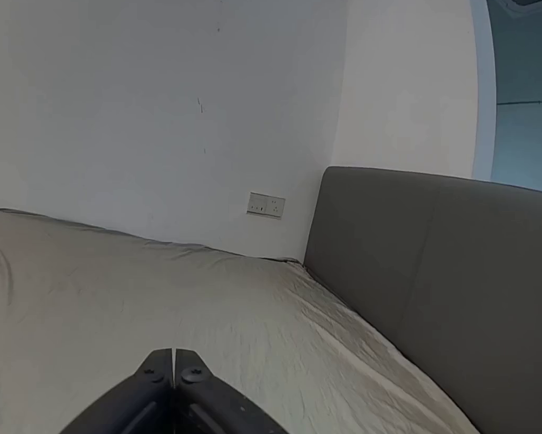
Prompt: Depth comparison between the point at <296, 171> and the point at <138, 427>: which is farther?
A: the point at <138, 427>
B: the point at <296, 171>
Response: B

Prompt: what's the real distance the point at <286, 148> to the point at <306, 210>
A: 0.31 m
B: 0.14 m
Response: A

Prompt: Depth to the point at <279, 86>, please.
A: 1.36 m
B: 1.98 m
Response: A

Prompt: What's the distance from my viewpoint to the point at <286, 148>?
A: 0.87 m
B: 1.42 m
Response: B

